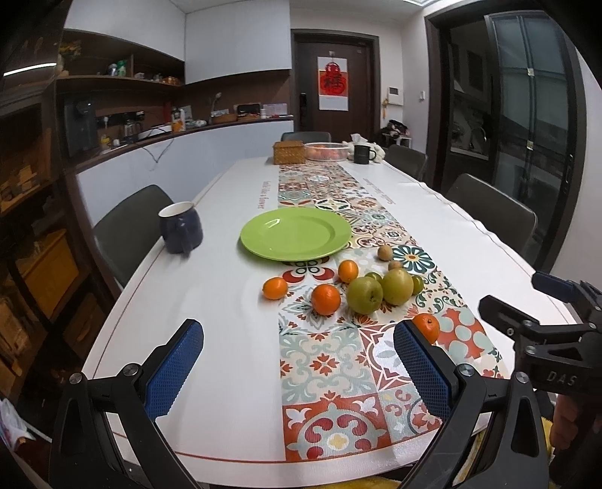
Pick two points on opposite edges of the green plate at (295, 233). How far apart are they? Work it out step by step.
True size ≈ 21.8 cm
Edges: (239, 234), (351, 234)
Size in pixels = 351 - 239 = 112 px
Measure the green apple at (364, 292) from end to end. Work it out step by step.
True size ≈ 4.9 cm
Edges: (364, 276), (364, 315)
Size in pixels = 315 - 276 = 39 px
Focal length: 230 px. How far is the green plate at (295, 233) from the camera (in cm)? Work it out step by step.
Depth = focal length * true size / size in pixels = 230 * 21.8 / 112 = 44.8 cm
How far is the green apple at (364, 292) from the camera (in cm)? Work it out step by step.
Depth = focal length * true size / size in pixels = 230 * 4.9 / 39 = 28.9 cm
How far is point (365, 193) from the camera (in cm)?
69.6
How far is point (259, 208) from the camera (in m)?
0.609
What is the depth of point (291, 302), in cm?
32.0
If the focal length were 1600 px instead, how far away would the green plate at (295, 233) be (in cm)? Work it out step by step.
Depth = focal length * true size / size in pixels = 1600 * 21.8 / 112 = 311.4 cm
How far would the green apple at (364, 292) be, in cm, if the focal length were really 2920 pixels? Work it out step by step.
Depth = focal length * true size / size in pixels = 2920 * 4.9 / 39 = 366.9 cm
